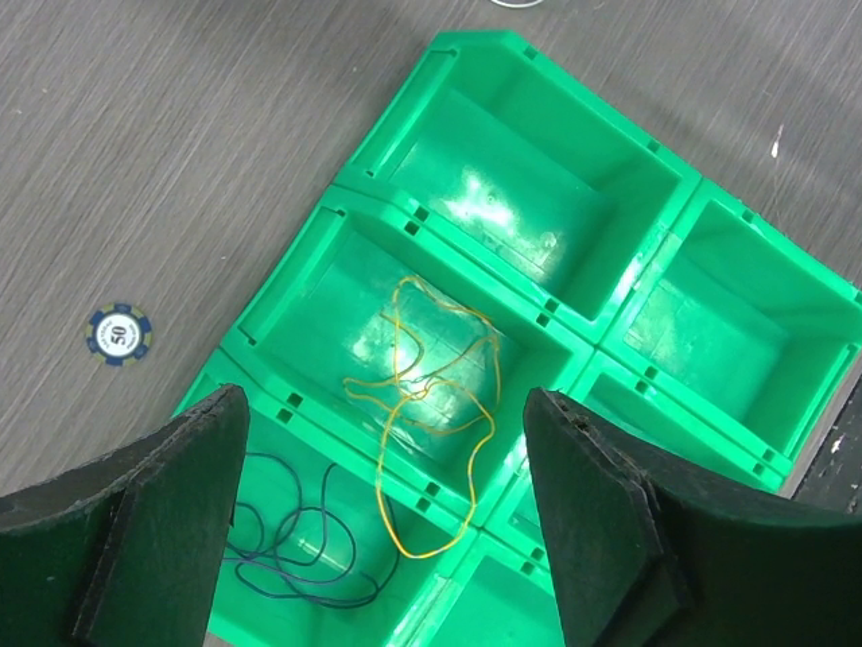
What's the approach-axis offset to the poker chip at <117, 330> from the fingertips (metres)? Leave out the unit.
0.15
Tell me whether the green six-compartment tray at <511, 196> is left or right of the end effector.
right
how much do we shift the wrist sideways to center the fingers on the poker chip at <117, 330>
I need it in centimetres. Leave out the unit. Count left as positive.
18
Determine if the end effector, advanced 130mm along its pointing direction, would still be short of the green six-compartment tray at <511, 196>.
Yep
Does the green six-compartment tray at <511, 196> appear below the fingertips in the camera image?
Nope
